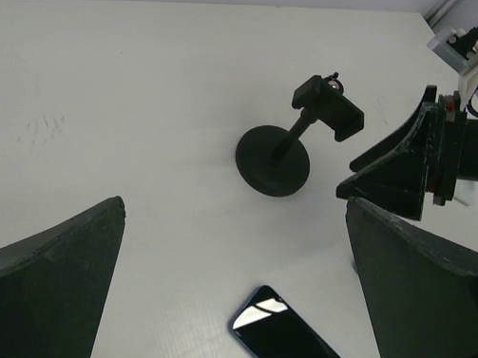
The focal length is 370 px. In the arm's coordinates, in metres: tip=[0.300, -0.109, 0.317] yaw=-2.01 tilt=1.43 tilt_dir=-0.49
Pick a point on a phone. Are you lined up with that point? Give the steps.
Phone: pixel (290, 350)
Where the gripper would land if lowered straight down: (148, 316)
Offset right in the image: about 0.163 m
Offset up in the image: about -0.031 m
Image right, in the arm's axes = (cos(yaw), sin(yaw)) = (cos(-2.01), sin(-2.01)) = (-0.425, -0.905)
Image up, in the arm's axes = (-sin(yaw), cos(yaw)) = (0.905, -0.425)
Move = offset right * image right + offset up * image up = 0.163 * (-0.425, -0.905) + (-0.031) * (0.905, -0.425) = (-0.097, -0.134) m
Goal = tip + move = (0.300, -0.109) + (-0.097, -0.134) = (0.203, -0.243) m
Length of the move = sqrt((-0.097)^2 + (-0.134)^2) = 0.165 m
Lined up (within 0.02 m)? 0.165 >= 0.02, so no
